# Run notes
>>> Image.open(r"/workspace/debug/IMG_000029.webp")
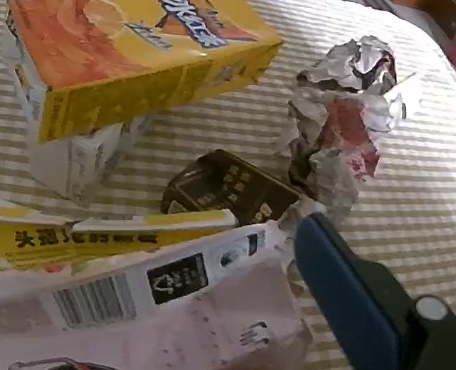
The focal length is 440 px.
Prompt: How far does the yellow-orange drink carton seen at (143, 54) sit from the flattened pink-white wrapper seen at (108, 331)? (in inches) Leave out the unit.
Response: 4.3

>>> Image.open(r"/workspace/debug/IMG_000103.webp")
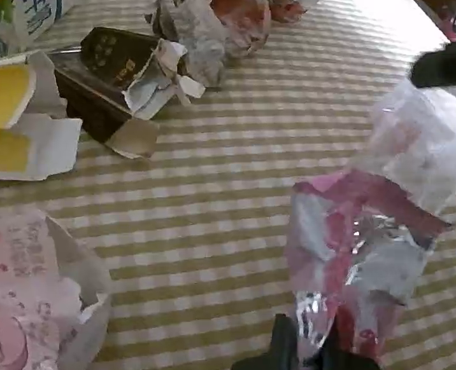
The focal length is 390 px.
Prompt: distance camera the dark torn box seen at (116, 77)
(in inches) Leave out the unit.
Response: 7.0

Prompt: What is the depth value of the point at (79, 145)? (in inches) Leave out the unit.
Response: 7.0

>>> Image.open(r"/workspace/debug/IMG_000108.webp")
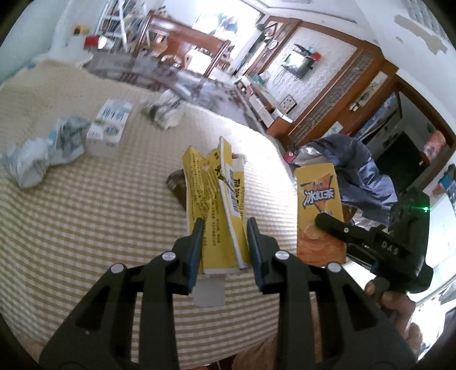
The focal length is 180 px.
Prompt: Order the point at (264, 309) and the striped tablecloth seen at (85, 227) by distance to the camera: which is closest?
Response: striped tablecloth seen at (85, 227)

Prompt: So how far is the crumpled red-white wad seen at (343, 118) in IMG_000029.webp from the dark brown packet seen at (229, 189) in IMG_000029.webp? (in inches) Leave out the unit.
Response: 3.0

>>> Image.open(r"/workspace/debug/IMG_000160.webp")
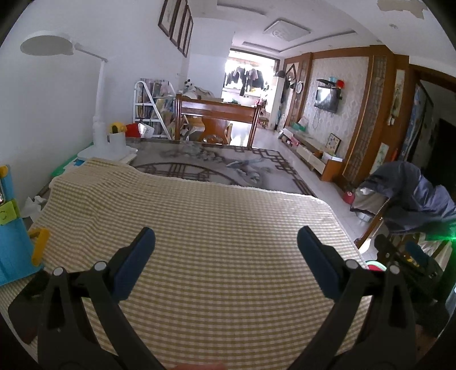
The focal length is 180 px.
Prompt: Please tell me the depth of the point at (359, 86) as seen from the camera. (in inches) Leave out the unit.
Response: 74.9

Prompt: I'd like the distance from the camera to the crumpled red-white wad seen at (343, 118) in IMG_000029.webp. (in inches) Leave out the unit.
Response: 9.6

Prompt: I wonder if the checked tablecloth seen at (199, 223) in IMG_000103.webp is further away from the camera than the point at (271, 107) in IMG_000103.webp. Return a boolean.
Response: false

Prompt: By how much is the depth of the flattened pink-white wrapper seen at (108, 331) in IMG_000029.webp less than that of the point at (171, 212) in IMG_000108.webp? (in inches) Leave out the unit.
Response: 3.3

